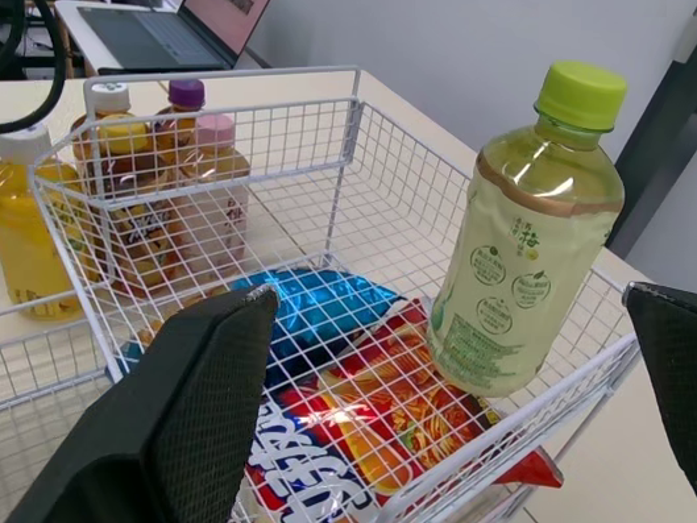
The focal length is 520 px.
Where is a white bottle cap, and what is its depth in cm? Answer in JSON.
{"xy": [111, 96], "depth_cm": 37.9}
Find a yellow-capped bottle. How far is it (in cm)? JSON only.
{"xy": [547, 192], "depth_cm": 18.5}
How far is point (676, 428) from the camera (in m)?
0.085
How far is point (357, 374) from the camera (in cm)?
32.4
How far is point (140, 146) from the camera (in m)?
0.364
